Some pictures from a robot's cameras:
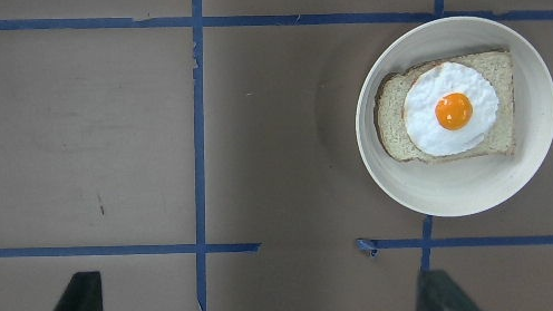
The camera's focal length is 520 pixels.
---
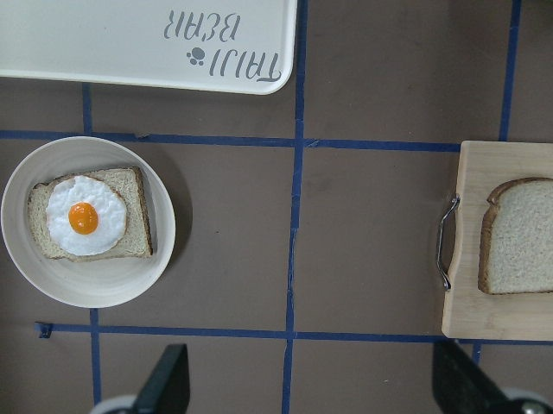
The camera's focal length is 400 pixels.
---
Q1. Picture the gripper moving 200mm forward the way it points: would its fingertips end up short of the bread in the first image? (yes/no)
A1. Yes.

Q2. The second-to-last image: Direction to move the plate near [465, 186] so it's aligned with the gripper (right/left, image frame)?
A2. left

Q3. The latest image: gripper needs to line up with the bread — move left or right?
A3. left

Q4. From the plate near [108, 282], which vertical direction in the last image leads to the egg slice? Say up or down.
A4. up

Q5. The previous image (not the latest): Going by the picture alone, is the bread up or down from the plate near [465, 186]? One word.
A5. up

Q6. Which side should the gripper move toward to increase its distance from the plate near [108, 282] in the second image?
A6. right

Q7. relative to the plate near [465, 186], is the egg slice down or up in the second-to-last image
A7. up

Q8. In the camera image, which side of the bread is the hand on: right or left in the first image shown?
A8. left

